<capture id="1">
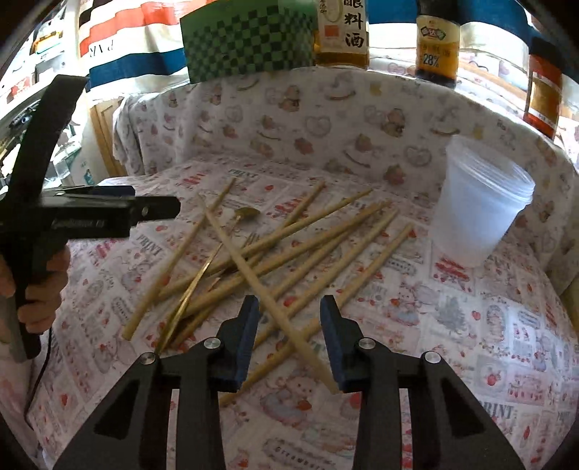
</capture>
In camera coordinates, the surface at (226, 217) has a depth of 23.3 cm.
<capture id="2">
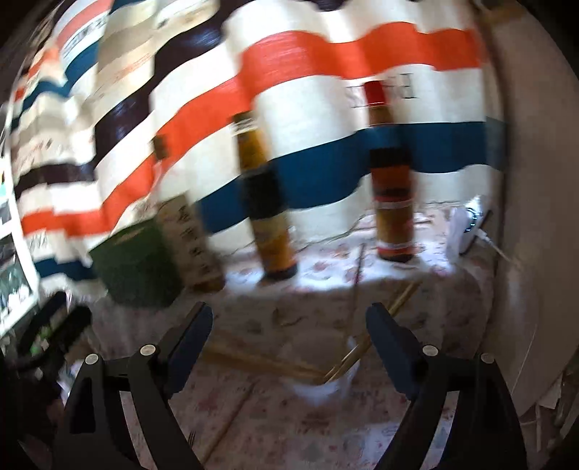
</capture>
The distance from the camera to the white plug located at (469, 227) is 25.1 cm.
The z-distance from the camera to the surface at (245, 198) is 29.4 cm.
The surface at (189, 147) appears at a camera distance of 28.4 cm.
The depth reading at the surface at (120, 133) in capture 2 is 27.2 cm.
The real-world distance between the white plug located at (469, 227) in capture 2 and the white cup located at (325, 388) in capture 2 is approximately 29.7 cm.
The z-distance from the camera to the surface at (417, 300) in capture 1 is 15.0 cm.
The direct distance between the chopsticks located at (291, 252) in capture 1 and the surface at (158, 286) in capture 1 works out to 12.0 cm.
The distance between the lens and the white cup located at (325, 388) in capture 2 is 19.9 cm.
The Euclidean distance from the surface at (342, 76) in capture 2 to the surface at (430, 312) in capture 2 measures 35.8 cm.
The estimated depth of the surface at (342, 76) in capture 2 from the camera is 22.3 cm.
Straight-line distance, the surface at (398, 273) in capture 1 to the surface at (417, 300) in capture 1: 3.0 cm.
